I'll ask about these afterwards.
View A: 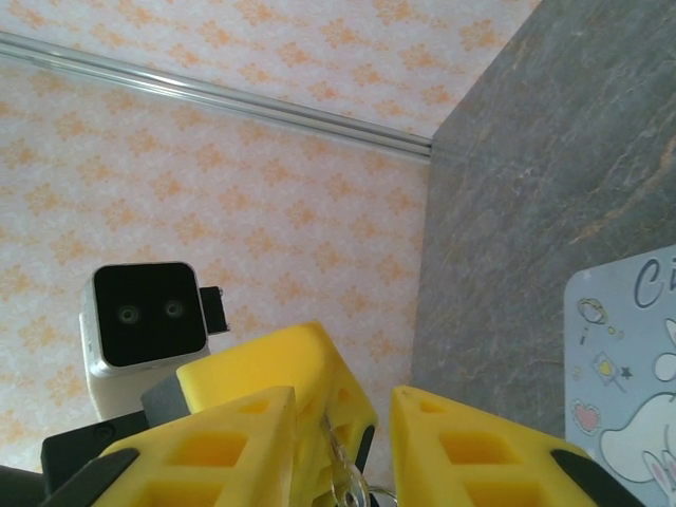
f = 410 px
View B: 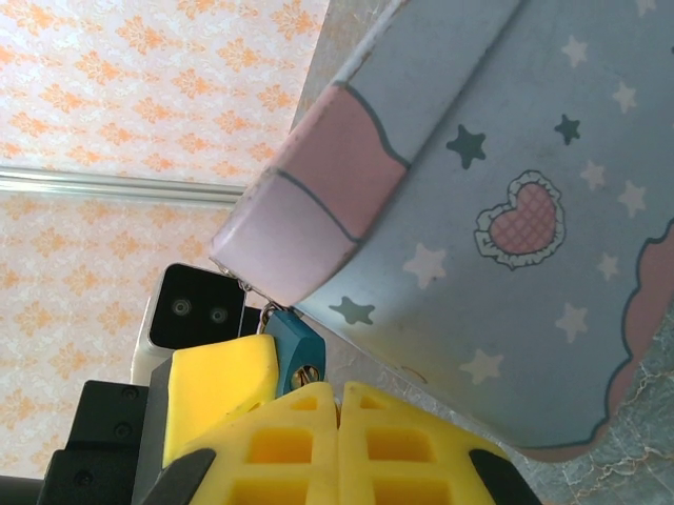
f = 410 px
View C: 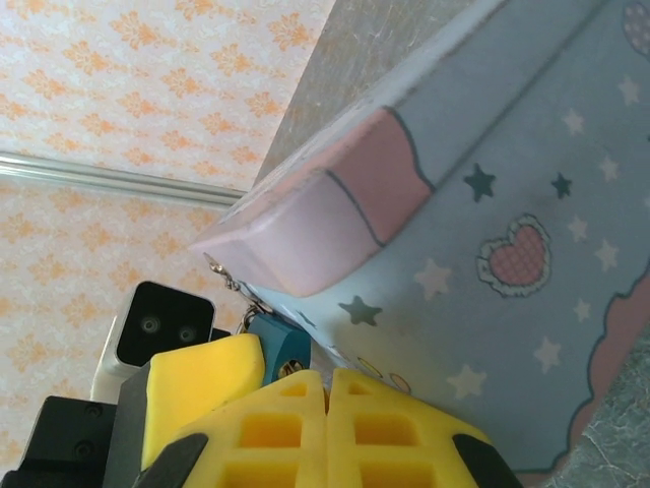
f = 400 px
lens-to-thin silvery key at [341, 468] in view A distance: 113 millimeters
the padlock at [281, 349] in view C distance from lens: 107 millimeters
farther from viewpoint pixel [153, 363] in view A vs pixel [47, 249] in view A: Pixel [47, 249] in view A
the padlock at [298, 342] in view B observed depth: 107 millimeters
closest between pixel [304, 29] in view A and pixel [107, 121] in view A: Pixel [304, 29] in view A
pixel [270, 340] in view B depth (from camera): 117 millimeters
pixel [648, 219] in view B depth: 80 millimeters
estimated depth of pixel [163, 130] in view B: 700 millimeters
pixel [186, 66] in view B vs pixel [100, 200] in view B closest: Pixel [186, 66] in view B
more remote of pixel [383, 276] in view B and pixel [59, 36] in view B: Pixel [59, 36] in view B
